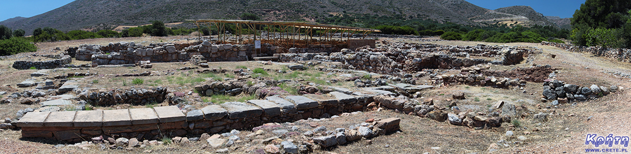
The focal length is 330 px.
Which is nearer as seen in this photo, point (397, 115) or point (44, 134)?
point (44, 134)

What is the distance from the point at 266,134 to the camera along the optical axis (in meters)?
4.99

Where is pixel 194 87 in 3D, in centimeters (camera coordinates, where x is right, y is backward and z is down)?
(-327, -886, 29)

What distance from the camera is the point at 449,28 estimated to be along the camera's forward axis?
175 feet

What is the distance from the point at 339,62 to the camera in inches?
618

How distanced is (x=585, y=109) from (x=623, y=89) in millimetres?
1598

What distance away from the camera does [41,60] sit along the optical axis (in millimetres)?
15242

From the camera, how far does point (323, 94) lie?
8.04 m

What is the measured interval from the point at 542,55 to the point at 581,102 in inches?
503

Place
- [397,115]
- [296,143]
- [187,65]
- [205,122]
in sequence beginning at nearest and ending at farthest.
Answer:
[296,143]
[205,122]
[397,115]
[187,65]

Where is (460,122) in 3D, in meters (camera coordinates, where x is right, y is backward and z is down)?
(2.55, -5.77, 0.79)

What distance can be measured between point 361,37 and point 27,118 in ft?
125

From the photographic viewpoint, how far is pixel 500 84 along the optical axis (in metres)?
9.06

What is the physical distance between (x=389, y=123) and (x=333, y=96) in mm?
2461

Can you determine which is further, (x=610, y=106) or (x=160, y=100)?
(x=160, y=100)

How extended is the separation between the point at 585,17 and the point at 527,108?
29483 mm

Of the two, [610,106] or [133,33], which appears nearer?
[610,106]

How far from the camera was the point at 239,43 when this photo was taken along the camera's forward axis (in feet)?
71.3

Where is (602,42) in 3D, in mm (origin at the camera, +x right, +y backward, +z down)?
(16387, -18703, -1968)

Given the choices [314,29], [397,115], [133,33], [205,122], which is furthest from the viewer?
[314,29]

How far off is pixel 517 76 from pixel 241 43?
1694 cm

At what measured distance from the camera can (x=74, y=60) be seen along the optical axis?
17922 mm

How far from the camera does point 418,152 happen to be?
446 cm
